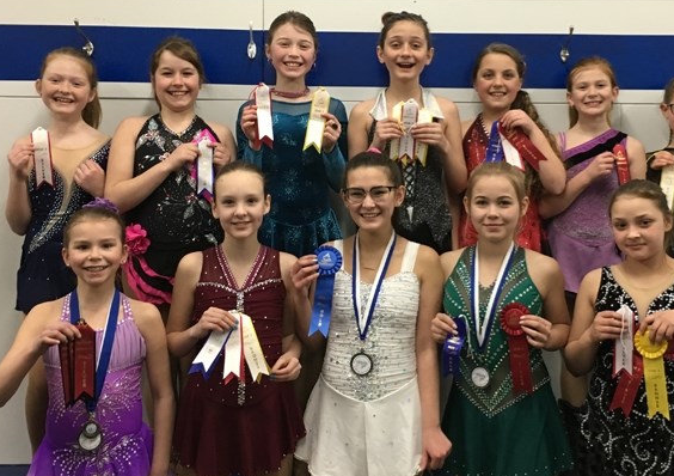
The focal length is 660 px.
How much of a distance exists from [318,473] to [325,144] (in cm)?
111

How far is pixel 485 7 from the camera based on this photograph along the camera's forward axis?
2.77 m

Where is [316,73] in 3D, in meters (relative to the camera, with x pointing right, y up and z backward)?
(-0.09, 0.71, -2.83)

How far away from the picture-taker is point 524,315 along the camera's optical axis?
1.92m

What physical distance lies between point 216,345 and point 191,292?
0.22 m

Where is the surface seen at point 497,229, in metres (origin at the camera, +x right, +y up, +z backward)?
(0.50, 0.03, -1.99)

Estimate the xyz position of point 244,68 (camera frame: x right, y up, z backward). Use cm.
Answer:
(-39, 73, -285)

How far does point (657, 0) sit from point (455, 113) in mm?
1077

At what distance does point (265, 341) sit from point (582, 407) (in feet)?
3.36

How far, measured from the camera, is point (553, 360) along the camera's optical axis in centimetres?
279

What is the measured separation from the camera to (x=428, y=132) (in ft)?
7.60

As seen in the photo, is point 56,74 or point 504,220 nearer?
point 504,220

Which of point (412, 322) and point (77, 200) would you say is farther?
point (77, 200)

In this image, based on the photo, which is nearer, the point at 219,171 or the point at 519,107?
the point at 219,171

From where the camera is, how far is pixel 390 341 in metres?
2.02

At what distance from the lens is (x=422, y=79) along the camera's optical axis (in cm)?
281

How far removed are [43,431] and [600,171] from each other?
2154 millimetres

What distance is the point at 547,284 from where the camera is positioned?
201 centimetres

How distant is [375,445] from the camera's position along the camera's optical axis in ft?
6.42

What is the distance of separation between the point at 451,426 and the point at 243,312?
0.74 meters

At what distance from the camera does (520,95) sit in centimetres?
265
